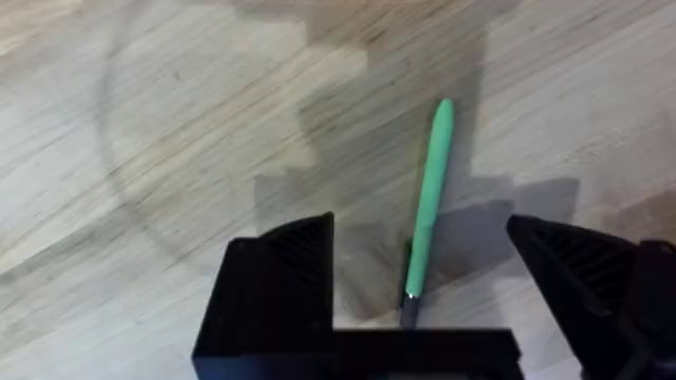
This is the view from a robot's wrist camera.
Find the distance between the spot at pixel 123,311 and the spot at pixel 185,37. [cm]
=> 17.0
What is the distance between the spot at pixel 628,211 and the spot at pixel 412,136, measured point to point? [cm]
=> 13.4
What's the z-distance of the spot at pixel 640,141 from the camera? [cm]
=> 20.7
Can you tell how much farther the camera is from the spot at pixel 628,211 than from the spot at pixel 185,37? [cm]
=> 2.9
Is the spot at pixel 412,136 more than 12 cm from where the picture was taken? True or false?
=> True.
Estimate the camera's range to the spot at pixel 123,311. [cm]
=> 24.0
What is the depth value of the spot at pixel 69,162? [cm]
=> 21.0
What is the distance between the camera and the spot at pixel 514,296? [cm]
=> 23.7
